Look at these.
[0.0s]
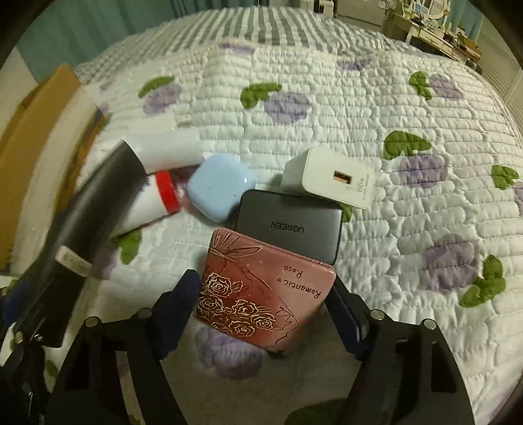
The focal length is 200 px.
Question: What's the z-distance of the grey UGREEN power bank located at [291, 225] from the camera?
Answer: about 11.9 centimetres

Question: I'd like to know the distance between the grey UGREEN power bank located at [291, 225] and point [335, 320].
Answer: about 5.9 centimetres

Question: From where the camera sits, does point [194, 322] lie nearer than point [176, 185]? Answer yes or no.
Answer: yes

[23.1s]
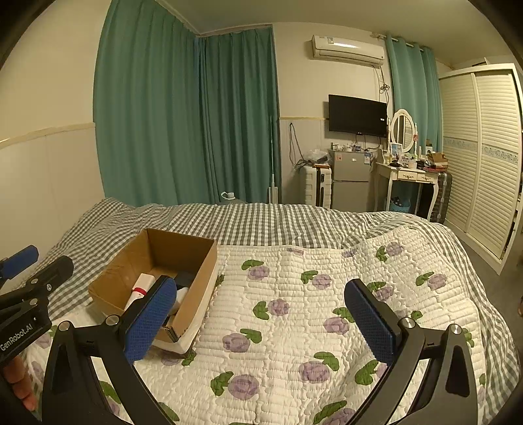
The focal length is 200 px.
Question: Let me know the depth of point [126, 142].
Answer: about 104.3 centimetres

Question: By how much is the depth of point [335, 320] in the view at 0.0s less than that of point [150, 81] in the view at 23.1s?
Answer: 102.7 centimetres

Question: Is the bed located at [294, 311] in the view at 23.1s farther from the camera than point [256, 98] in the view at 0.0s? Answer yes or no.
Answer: yes

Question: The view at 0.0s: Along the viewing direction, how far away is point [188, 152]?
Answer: about 14.3 centimetres

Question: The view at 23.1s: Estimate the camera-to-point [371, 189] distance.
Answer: about 203.6 centimetres

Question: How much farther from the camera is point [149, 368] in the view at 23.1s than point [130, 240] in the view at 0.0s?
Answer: 8.1 centimetres

